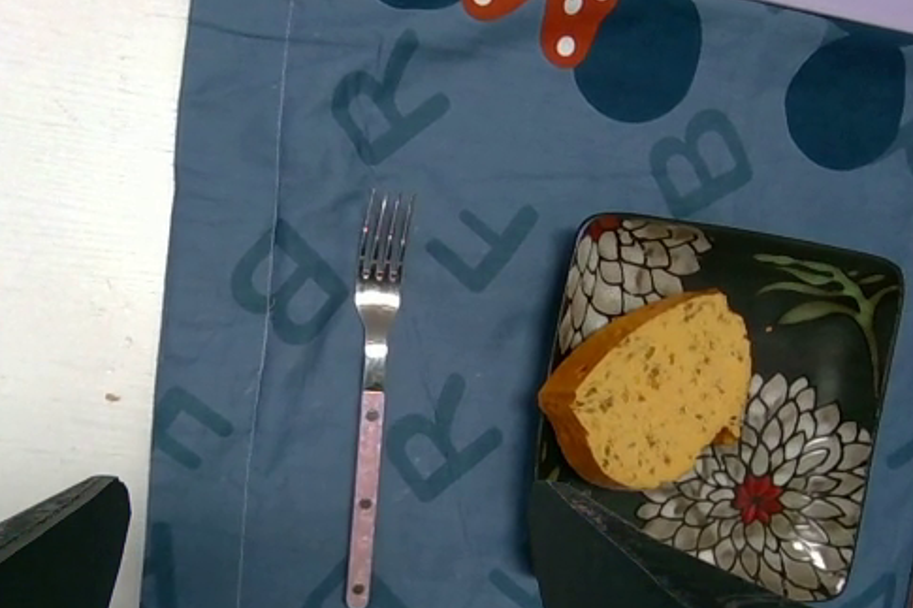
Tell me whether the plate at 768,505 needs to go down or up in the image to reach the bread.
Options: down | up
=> up
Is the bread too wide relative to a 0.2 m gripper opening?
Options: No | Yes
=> No
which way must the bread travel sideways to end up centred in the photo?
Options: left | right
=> left
